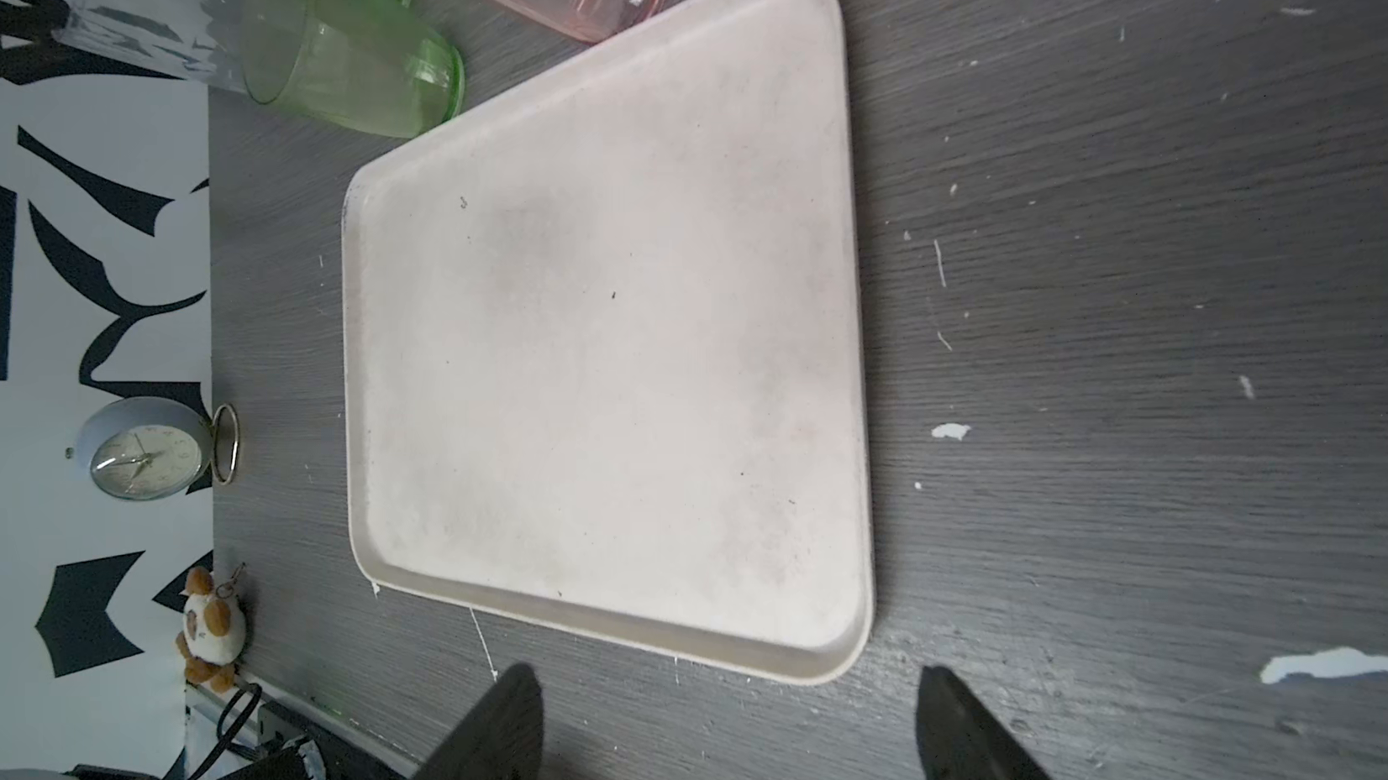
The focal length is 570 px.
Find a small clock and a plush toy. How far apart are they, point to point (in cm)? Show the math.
Small clock: at (145, 445), depth ≈ 49.3 cm
Plush toy: at (212, 616), depth ≈ 48.8 cm
Gap across the image ≈ 15.2 cm
Depth gap = 49.3 − 48.8 = 0.5 cm
Total distance = √(gap across the image² + depth gap²) = √(15.2² + 0.5²) = 15.2 cm
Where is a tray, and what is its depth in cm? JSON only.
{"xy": [605, 382], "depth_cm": 28.7}
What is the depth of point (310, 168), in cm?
46.3
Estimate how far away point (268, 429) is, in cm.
50.6
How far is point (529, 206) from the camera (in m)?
0.317
